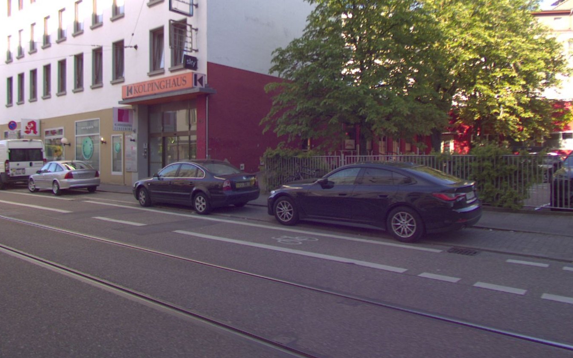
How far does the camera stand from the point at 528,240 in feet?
27.2

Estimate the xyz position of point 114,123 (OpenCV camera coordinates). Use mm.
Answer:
(-8947, -2776, 21497)

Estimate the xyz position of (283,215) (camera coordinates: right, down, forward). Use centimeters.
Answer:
(-8, 82, 1014)

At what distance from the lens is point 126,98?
19325 mm

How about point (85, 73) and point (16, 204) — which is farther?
point (85, 73)

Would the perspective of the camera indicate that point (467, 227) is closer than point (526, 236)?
Yes

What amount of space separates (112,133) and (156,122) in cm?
266

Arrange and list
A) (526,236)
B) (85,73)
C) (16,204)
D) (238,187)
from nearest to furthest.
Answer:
(526,236)
(238,187)
(16,204)
(85,73)

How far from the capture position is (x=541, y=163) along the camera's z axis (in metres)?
10.6

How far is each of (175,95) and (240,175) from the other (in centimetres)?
685

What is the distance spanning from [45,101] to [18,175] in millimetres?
7348

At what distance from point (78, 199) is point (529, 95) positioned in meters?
27.0

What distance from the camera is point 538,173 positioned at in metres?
10.6

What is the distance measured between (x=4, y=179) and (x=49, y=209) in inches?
396

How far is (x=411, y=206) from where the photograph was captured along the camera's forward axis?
27.9 ft

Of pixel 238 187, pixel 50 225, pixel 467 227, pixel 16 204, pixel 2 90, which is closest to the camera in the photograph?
pixel 467 227

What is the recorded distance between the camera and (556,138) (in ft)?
104

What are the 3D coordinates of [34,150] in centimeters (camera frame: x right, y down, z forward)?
(-1317, -140, 2131)

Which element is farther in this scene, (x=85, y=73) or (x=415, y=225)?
(x=85, y=73)

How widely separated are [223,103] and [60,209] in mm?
7768

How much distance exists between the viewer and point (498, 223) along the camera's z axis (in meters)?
9.72

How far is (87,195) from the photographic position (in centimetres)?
1802

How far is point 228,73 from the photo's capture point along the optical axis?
59.1ft
